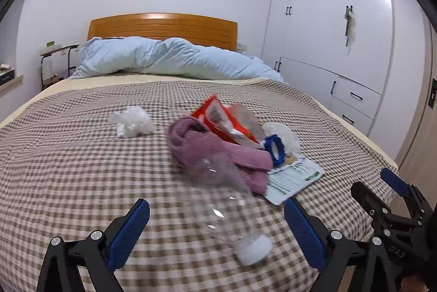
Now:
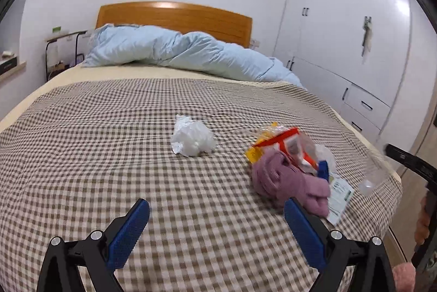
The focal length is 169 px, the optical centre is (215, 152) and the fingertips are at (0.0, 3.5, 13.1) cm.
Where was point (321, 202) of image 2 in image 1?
[255, 176]
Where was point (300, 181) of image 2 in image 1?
[214, 148]
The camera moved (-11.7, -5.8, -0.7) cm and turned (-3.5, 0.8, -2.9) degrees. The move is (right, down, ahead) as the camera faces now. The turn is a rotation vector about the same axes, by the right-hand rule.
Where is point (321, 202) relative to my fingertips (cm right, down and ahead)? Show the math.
In image 1: (255, 176)
Lens distortion: too large to triangulate
Depth by eye ≈ 21.5 cm
Right of the camera ≈ 16.3 cm
Down from the camera ≈ 7.7 cm
Offset = (right, down, depth) − fingertips = (16.3, 7.7, 21.5) − (0.0, 3.5, 13.1) = (16.3, 4.2, 8.4) cm
Between the fingers? no
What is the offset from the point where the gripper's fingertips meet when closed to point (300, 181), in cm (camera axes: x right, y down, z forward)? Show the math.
In image 1: (214, 148)
Lens distortion: too large to triangulate
Depth by eye ≈ 20.1 cm
Right of the camera ≈ 11.2 cm
Down from the camera ≈ 3.8 cm
Offset = (right, down, depth) − fingertips = (11.2, 3.8, 20.1) − (0.0, 3.5, 13.1) = (11.2, 0.3, 7.0) cm
Between the fingers? no
